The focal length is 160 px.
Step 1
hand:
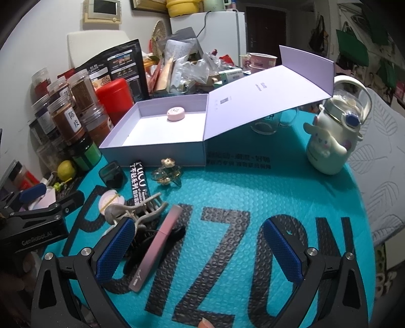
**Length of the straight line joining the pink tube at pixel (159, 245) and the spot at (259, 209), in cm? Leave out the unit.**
15.0

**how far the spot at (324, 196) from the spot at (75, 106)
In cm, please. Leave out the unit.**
60.3

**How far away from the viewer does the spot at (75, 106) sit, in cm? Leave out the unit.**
28.7

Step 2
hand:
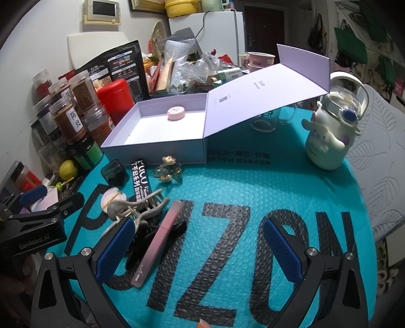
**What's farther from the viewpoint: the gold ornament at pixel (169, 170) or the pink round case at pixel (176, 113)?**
pink round case

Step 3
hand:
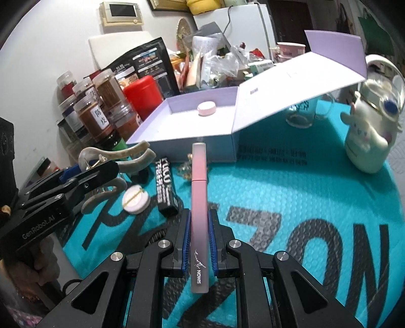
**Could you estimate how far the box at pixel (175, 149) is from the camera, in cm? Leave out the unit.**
27.6

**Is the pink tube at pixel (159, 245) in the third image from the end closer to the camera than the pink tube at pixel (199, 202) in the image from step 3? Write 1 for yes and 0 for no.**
0

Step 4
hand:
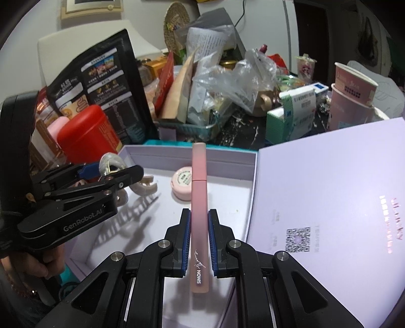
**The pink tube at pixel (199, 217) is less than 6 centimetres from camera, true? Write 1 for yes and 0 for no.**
0

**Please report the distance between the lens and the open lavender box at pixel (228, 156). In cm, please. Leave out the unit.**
20.2

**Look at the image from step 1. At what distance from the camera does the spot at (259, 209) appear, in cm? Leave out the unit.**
21.8

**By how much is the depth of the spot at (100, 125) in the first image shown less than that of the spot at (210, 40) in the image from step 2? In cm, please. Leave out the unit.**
45.4

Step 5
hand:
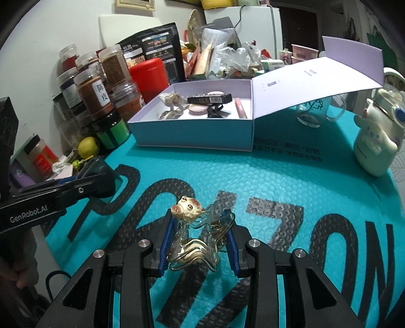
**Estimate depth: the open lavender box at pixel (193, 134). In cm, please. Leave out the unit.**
24.3

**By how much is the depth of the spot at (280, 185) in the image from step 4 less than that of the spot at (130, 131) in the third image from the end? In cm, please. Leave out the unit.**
24.3

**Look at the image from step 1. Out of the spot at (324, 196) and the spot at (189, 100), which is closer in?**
spot at (324, 196)

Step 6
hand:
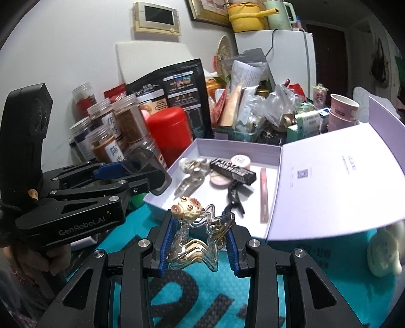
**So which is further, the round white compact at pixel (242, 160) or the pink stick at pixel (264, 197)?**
round white compact

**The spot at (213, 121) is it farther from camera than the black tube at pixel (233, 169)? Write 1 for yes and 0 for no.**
1

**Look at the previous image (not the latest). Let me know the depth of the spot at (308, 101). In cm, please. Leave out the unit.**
14.5

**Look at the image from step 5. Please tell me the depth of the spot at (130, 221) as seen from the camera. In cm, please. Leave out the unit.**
18.5

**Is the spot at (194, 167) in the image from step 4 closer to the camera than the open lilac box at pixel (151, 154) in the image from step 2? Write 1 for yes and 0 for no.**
1

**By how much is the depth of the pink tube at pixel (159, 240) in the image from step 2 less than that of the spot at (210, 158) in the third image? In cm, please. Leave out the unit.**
9.3

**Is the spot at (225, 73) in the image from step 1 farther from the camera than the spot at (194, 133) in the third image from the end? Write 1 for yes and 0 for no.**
1

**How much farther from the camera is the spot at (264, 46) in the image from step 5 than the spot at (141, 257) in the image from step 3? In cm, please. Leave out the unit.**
64.6

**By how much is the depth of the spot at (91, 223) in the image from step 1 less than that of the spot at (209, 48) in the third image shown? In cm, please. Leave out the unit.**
26.1

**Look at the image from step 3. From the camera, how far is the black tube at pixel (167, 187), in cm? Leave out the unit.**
23.9

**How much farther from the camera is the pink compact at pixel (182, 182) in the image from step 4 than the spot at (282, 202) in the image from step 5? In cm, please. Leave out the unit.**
5.0

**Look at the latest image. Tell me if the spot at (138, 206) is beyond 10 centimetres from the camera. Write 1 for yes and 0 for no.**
1

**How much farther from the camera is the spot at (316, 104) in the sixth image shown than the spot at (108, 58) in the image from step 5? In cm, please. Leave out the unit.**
31.0

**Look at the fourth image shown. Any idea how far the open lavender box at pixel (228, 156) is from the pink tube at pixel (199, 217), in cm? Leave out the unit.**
11.0

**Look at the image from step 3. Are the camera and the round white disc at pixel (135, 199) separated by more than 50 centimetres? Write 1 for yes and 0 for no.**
0

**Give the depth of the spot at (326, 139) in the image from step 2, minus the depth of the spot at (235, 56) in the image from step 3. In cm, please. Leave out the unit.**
-22.8

